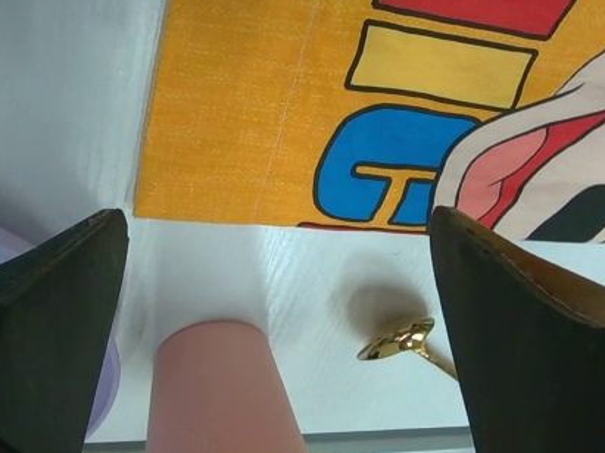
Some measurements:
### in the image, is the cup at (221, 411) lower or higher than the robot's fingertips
Lower

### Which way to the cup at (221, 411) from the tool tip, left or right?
Left

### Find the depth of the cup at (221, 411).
23.8 cm

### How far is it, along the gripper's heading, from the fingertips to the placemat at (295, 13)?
7.6 cm

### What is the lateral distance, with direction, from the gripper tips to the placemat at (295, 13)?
0.6 cm right

